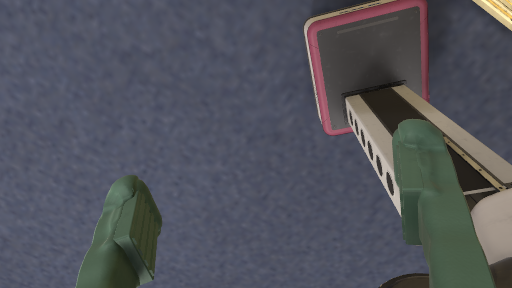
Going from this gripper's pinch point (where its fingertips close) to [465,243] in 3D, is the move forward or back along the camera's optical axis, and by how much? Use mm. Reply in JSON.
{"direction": "back", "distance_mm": 64}

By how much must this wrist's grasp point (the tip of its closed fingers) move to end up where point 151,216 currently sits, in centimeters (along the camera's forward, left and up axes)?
(-0.3, 4.8, -1.6)

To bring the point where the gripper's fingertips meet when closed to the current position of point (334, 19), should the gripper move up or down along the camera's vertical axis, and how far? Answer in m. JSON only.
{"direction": "up", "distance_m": 0.418}

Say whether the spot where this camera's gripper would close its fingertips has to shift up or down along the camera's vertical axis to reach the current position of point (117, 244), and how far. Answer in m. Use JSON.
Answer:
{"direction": "down", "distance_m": 0.019}

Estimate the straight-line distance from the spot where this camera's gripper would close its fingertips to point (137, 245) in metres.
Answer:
0.057

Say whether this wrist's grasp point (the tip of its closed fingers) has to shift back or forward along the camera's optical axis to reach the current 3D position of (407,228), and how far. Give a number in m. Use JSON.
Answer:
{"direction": "back", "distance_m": 0.039}

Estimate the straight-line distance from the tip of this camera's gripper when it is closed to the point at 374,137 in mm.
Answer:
742

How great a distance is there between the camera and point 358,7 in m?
1.100

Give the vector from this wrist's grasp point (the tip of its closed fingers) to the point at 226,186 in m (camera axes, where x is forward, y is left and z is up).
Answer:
(1.486, 0.156, -0.203)

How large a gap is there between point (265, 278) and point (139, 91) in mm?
1284

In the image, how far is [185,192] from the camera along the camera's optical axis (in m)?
1.651

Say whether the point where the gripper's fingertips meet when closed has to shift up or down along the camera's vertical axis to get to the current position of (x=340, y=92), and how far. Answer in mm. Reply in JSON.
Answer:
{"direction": "up", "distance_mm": 198}

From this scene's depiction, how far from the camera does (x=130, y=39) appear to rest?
4.334ft

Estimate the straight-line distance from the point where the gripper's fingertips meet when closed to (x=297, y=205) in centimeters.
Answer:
156.0

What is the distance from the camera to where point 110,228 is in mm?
110

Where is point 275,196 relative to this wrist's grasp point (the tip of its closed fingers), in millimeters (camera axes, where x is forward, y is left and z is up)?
(1498, -96, -257)

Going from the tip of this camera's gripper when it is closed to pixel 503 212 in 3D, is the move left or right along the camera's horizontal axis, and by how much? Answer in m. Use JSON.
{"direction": "right", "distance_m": 0.225}

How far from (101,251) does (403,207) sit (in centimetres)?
9.4

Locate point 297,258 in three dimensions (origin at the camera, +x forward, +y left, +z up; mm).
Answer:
(1814, -238, -656)

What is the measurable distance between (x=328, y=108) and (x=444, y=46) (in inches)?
22.33
